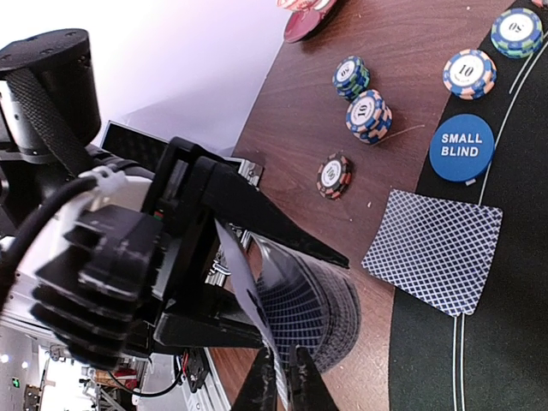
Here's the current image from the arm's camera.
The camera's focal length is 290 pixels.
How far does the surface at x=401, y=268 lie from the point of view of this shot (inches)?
7.0in

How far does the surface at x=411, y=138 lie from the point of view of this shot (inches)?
8.1in

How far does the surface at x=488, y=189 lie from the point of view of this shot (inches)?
5.6in

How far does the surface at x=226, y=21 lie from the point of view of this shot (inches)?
20.2in

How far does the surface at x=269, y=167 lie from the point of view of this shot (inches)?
15.6in

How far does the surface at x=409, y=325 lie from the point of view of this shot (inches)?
6.3in

